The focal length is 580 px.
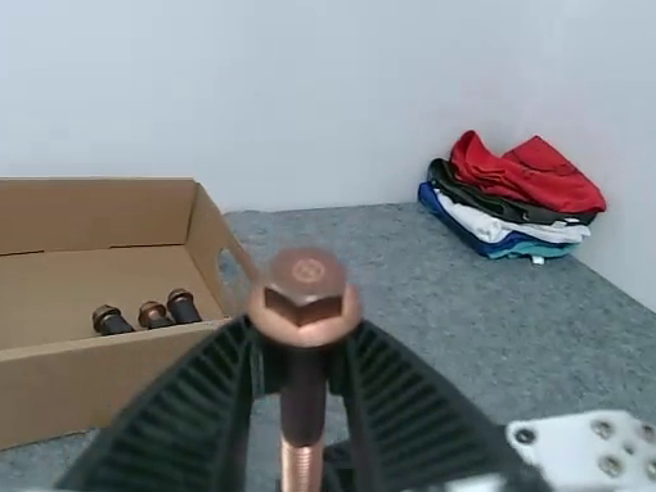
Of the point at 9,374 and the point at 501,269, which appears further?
the point at 501,269

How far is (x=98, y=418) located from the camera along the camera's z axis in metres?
0.34

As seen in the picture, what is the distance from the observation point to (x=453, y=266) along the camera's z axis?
0.64 metres

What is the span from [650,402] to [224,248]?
396mm

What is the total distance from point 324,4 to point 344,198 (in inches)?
9.24

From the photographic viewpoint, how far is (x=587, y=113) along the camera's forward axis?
2.372ft

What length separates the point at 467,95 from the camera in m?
0.72

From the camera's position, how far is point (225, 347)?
0.359ft

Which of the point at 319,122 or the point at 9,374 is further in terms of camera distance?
the point at 319,122

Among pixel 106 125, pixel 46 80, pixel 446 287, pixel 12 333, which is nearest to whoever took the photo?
pixel 12 333

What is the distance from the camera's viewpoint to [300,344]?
0.11m

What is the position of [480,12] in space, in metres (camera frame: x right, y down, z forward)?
(0.175, -0.269, 0.657)

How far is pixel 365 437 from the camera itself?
0.09 meters

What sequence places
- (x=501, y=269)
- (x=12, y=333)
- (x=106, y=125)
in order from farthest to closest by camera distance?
(x=501, y=269), (x=106, y=125), (x=12, y=333)

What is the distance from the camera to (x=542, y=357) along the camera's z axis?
0.53 metres

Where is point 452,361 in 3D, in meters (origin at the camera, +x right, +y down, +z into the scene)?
(0.105, 0.097, 0.492)

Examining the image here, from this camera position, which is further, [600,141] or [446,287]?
[600,141]

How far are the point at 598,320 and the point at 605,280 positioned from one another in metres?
0.11

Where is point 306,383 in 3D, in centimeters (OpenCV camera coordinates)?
(-0.4, 2.8, 11.9)

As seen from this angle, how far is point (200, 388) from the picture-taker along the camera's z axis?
9.8 centimetres

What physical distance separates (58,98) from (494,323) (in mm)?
434

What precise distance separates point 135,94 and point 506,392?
39.7cm

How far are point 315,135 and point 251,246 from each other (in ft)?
0.48
